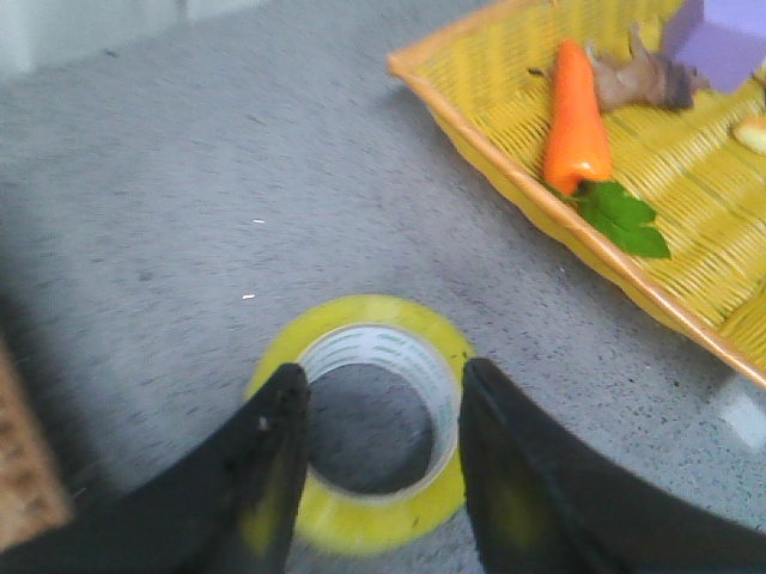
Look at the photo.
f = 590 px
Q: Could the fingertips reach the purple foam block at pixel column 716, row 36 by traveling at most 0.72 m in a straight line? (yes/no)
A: yes
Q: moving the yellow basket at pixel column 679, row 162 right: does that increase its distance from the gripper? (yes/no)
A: yes
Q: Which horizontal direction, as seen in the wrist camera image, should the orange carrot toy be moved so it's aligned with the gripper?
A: left
